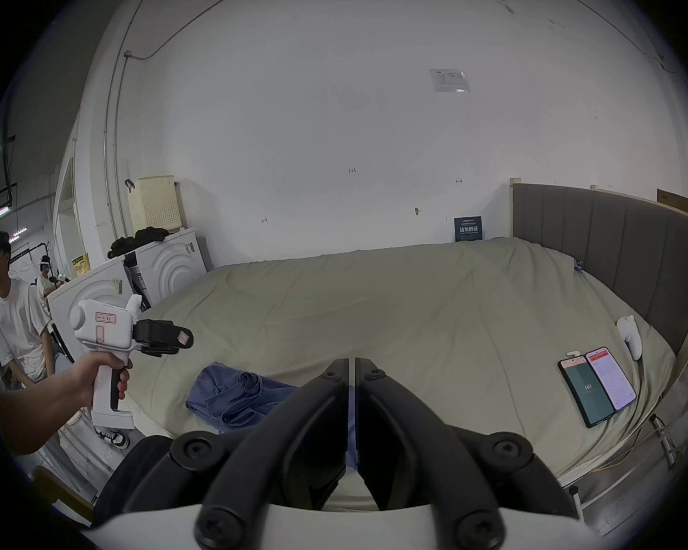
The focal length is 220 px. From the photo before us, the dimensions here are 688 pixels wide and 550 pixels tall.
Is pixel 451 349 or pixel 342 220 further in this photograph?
pixel 342 220

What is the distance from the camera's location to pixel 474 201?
1085mm

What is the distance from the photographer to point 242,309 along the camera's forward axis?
2.444 feet

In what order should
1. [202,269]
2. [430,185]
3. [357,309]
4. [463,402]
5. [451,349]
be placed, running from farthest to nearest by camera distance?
[202,269] → [430,185] → [357,309] → [451,349] → [463,402]

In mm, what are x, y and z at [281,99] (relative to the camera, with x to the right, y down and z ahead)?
(-411, -1111, 1060)

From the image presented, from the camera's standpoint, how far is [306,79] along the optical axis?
0.98 meters

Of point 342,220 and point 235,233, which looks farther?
point 235,233

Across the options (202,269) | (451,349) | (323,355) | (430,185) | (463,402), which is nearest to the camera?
(463,402)

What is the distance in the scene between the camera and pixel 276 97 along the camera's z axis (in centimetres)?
105.8

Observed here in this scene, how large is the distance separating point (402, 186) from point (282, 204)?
0.76 m

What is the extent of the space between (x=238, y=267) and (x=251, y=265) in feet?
0.38

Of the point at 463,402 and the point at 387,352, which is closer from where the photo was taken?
the point at 463,402

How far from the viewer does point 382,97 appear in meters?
0.96

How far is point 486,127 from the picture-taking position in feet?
2.92

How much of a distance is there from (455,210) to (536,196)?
1.627ft

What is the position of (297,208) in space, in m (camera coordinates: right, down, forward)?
(-0.298, -0.421, 1.324)

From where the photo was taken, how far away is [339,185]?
4.000 feet

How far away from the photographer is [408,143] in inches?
41.18

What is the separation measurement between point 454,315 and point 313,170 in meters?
1.12

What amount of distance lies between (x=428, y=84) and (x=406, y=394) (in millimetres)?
1463

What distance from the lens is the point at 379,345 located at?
47.1cm

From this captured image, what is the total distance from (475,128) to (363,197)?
0.80 m

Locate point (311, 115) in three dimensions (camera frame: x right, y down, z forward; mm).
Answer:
(-207, -961, 1079)
